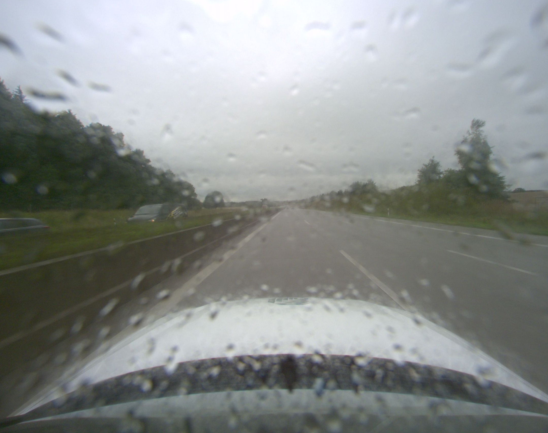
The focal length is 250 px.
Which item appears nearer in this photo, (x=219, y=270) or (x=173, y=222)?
(x=219, y=270)

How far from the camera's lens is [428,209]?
29312 millimetres

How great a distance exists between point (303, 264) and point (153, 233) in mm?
3661

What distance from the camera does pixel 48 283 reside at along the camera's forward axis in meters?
3.05

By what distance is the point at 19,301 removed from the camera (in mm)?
2706

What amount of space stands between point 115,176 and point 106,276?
63.8 m

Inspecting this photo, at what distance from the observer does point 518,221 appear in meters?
16.1

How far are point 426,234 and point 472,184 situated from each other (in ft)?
84.2

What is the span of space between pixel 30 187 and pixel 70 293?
48536 mm

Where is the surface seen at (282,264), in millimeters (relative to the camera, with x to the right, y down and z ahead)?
(245, 1236, 6579)

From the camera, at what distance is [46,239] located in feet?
17.4

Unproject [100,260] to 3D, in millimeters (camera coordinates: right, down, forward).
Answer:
(-2573, 644, 3850)

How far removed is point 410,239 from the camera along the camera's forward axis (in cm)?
1024

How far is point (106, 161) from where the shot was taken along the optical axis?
56.3 meters

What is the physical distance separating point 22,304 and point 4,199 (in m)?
47.2

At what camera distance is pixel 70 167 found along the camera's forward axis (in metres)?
52.6

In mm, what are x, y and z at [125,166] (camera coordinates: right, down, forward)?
(-34814, -11770, 59403)

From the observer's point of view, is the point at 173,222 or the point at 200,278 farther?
the point at 173,222

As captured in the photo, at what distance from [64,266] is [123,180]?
68.6 meters

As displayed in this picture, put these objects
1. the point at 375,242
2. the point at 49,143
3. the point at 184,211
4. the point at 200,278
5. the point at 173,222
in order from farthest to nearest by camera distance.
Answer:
1. the point at 49,143
2. the point at 184,211
3. the point at 173,222
4. the point at 375,242
5. the point at 200,278

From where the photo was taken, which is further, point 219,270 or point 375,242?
point 375,242

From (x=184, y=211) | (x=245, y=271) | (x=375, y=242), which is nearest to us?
(x=245, y=271)

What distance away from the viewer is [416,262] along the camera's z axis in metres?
6.34
